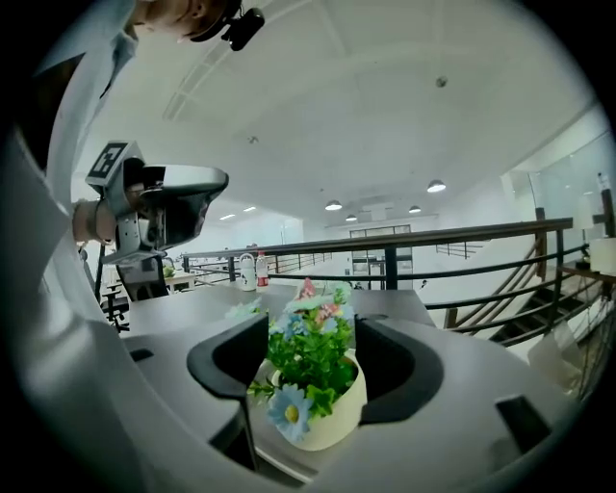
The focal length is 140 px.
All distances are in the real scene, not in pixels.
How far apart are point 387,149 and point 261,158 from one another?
3527 millimetres

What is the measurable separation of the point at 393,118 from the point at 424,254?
661.7cm

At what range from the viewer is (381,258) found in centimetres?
784.3

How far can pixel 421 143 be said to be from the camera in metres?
2.926

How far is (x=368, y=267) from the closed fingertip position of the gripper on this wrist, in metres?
8.980

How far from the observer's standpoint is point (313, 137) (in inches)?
119.23

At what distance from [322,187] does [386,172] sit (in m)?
2.479

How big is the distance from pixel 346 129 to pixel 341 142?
46.2 centimetres

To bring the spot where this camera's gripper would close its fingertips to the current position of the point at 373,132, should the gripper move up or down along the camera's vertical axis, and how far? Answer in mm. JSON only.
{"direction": "up", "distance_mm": 2731}

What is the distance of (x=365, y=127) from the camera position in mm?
2704

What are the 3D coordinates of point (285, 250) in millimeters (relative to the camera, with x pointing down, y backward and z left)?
(52, -1035, 177)

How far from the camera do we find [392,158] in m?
3.749

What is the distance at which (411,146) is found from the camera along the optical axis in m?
3.125

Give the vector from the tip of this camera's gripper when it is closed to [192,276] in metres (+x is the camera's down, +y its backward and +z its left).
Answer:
(0.346, -1.339, 1.395)

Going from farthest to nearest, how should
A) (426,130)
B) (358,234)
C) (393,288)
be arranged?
(358,234) → (426,130) → (393,288)

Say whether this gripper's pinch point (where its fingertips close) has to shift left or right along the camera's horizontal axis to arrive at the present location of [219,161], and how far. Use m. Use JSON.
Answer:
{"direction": "left", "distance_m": 2.051}

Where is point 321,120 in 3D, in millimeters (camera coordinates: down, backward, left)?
(-2606, -2539, -255)

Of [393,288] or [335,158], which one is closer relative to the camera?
[393,288]

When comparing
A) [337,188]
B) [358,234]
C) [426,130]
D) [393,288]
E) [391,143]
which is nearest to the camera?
[393,288]

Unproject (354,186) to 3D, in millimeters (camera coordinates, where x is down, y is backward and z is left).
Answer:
(-2350, -5591, -1834)

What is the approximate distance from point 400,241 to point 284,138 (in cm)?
352.3

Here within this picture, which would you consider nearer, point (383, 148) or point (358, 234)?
point (383, 148)

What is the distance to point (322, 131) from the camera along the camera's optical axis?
2.854 m

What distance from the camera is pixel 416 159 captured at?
360.3 cm

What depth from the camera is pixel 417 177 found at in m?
4.645

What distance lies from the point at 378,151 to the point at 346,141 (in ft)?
3.567

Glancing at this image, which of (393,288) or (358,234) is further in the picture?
(358,234)
